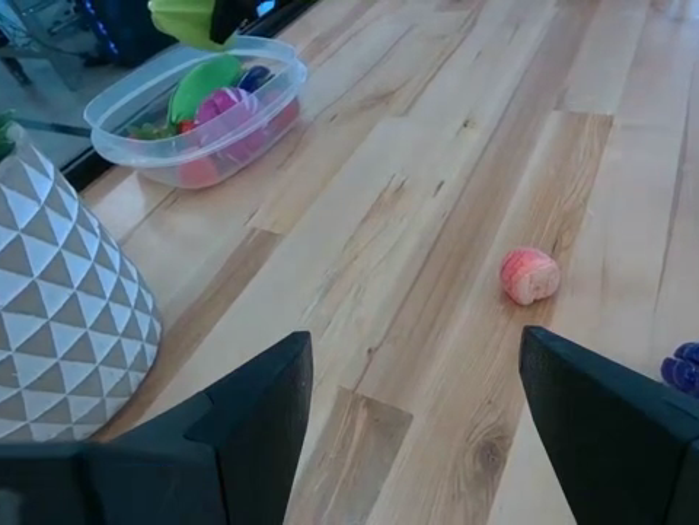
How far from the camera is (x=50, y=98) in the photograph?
2926mm

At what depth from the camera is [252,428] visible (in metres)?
0.070

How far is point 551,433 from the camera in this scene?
88 mm

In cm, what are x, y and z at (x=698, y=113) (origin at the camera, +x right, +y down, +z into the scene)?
(23.9, -10.2, 31.1)

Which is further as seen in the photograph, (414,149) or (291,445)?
(414,149)

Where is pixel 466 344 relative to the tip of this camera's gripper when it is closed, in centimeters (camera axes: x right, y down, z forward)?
(4.4, 2.1, 12.4)

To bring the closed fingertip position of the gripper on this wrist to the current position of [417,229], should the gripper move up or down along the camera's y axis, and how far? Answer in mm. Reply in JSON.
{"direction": "up", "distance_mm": 41}

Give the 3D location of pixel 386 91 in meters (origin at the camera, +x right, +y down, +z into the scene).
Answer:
(0.034, -0.155, 0.429)

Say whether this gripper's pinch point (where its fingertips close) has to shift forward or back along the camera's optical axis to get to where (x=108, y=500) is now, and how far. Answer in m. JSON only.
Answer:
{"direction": "back", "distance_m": 0.069}

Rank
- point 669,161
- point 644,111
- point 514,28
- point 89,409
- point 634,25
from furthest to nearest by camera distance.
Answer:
1. point 514,28
2. point 634,25
3. point 644,111
4. point 669,161
5. point 89,409

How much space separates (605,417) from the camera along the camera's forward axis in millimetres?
71

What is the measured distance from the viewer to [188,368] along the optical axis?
0.264 meters

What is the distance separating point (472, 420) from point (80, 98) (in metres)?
3.261

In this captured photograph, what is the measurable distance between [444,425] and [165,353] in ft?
0.539

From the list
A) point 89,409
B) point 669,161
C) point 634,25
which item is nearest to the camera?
point 89,409

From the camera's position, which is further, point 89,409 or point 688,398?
point 89,409

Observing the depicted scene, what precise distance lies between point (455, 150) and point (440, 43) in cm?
19.1

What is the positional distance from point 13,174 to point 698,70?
439 millimetres

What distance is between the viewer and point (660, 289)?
22.8 cm

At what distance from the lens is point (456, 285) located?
0.852 ft

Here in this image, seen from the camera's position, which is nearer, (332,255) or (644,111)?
(332,255)

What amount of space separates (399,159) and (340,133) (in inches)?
2.80

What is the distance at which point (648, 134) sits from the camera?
1.005ft

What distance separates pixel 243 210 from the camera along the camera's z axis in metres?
0.352

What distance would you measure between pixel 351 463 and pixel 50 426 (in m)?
0.142

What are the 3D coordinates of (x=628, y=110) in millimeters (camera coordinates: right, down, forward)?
(201, -110, 330)

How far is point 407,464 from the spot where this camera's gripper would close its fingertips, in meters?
0.113
